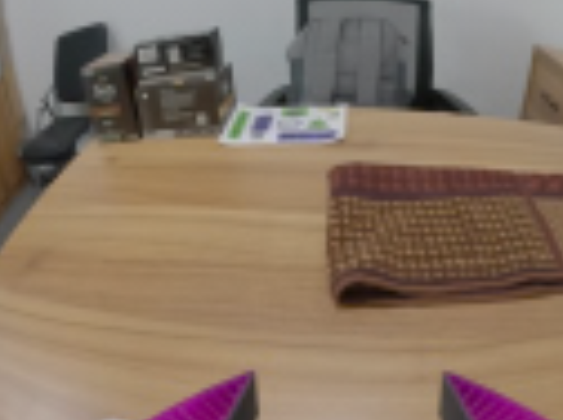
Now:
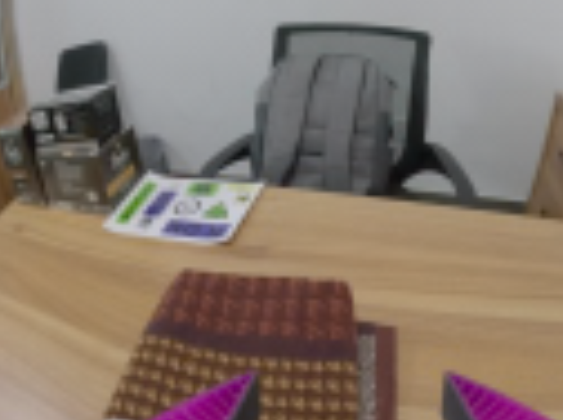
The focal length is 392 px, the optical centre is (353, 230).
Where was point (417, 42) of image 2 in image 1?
[420, 6]
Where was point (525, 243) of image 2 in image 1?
[543, 137]
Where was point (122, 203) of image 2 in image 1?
[227, 125]
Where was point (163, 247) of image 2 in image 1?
[284, 150]
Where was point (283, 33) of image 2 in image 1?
[304, 1]
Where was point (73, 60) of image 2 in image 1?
[71, 43]
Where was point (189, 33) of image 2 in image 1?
[192, 9]
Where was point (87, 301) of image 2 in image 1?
[234, 190]
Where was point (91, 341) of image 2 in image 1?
[256, 213]
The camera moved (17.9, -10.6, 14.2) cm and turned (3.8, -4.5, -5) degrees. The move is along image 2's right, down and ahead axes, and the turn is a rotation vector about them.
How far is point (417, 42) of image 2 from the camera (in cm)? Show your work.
Match in image 1: (420, 6)
Lens distortion: too large to triangulate
Depth: about 92.6 cm
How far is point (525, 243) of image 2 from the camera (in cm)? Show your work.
Match in image 1: (543, 137)
Lens distortion: too large to triangulate
Depth: about 45.3 cm
